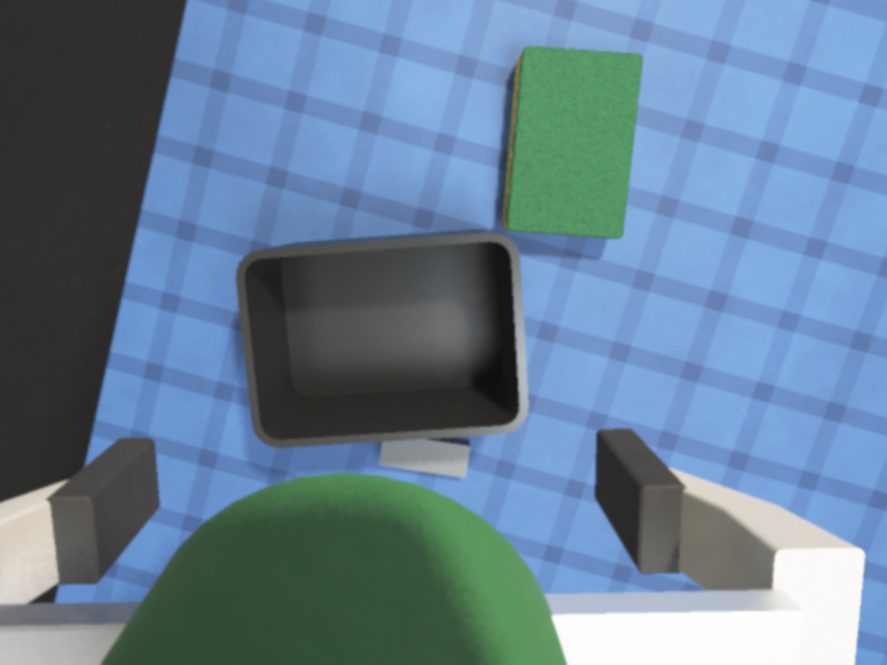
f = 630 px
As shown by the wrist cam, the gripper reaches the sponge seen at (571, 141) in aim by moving up.
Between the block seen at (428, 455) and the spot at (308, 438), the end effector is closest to the spot at (308, 438).
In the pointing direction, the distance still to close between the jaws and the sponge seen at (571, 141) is twenty-two centimetres.
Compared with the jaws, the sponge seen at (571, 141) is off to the right.
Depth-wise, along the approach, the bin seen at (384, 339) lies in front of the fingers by twenty-four centimetres.
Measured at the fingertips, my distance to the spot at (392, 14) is thirty centimetres.
